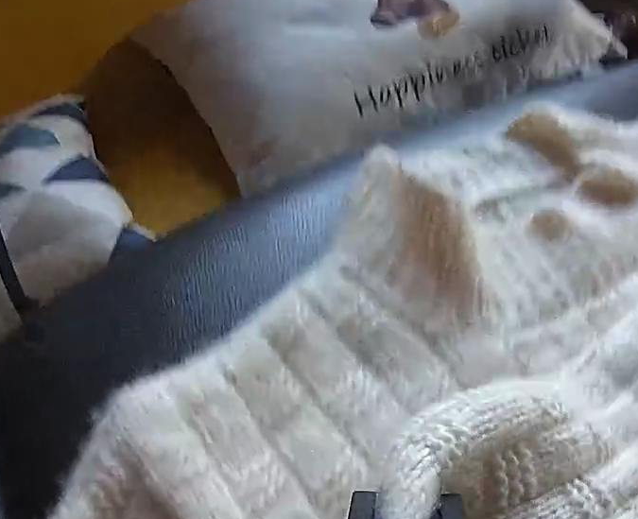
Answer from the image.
depth of the spot at (275, 57) -> 56.8 cm.
depth of the spot at (534, 462) -> 15.0 cm.
depth of the spot at (206, 109) -> 59.2 cm.
depth of the spot at (274, 379) -> 18.8 cm.
depth of the spot at (325, 58) -> 56.7 cm.
depth of the spot at (111, 277) -> 26.7 cm.
